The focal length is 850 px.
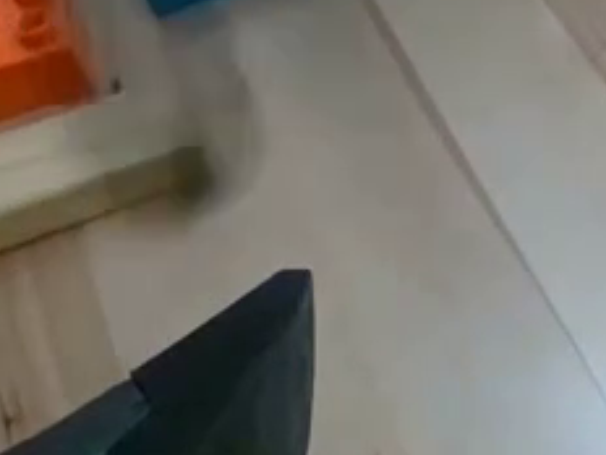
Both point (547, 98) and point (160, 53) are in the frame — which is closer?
point (547, 98)

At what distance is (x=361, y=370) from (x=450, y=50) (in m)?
0.093

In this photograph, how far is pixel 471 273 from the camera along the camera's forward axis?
19.5 centimetres

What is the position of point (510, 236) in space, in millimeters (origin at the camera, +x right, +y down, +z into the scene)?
(50, 2, 198)

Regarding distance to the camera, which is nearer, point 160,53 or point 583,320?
point 583,320

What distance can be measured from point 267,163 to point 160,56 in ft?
0.169

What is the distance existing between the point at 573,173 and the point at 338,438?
0.085 metres

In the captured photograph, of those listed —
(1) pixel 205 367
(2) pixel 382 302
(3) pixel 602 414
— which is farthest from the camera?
(2) pixel 382 302

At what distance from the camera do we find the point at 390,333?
191mm

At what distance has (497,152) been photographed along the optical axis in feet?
0.689

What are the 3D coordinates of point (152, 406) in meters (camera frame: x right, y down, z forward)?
(-0.012, 0.015, 0.073)

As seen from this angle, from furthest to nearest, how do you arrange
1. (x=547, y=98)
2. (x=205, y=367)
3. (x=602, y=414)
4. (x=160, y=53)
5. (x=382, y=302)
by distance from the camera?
(x=160, y=53), (x=547, y=98), (x=382, y=302), (x=602, y=414), (x=205, y=367)

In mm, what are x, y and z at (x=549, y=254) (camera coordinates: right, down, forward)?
(58, 6, 193)

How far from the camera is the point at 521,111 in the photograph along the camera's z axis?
215mm

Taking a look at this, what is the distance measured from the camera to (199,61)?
24.2 cm

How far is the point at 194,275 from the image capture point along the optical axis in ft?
0.680

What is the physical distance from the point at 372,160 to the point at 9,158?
0.089m

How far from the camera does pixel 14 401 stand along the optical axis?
7.85 inches

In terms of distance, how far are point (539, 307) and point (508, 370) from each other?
1.7cm

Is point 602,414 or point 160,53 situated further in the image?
point 160,53

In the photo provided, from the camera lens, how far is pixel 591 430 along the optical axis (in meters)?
0.173

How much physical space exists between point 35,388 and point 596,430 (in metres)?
0.123

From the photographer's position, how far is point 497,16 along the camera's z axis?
23.2cm
